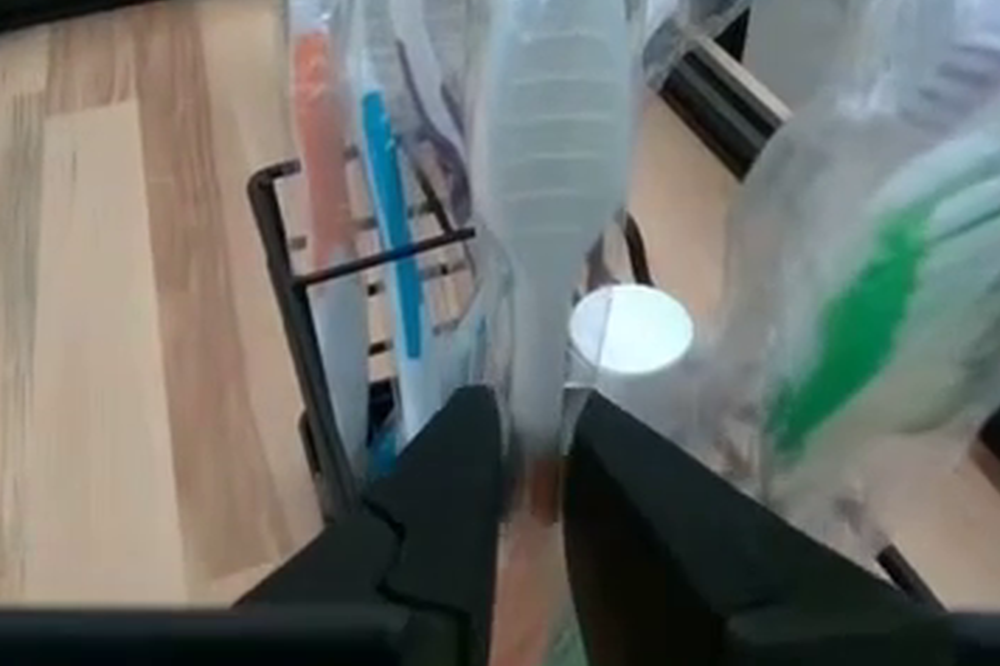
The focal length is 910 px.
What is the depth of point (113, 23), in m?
0.498
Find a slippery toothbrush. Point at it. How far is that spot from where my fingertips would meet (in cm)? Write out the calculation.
Where the fingertips would meet: pixel (530, 420), depth ≈ 10.9 cm
Slippery toothbrush: pixel (557, 82), depth ≈ 8.9 cm
Ahead = object depth − fingertip depth = 8.9 − 10.9 = -2.0 cm
Right of the fingertips ≈ 0.1 cm
Down from the fingertips ≈ -3.6 cm
Distance = √(ahead² + right² + down²) = √((-2.0)² + 0.1² + (-3.6)²) = 4.1 cm
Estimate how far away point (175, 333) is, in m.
0.319
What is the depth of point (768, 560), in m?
0.064
